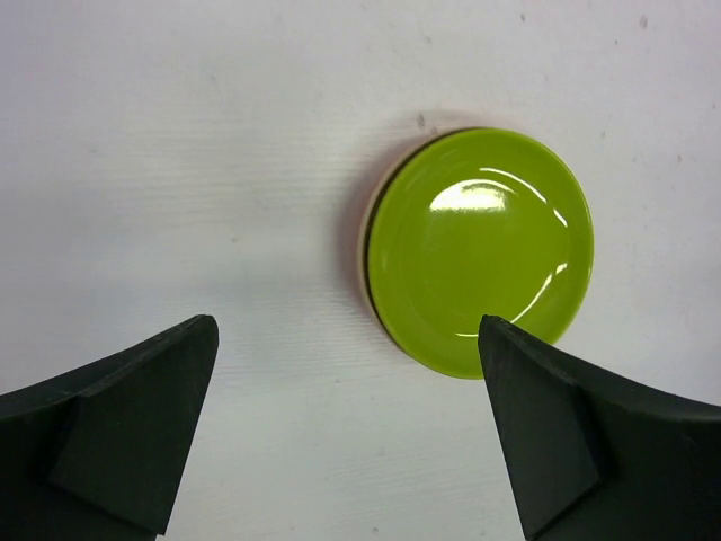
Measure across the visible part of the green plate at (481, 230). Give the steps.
Actual size: about 15.0 cm
Opposite edges: (371, 301), (583, 197)
Apparent size = sqrt((583 - 371)^2 + (301 - 197)^2) = 236 px
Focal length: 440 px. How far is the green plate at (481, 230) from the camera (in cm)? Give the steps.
Distance = focal length * actual size / apparent size = 440 * 15.0 / 236 = 28.0 cm
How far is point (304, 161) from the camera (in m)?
0.264
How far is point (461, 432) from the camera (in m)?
0.325
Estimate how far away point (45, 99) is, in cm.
22.6
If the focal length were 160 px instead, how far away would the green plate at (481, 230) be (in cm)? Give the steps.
Distance = focal length * actual size / apparent size = 160 * 15.0 / 236 = 10.2 cm
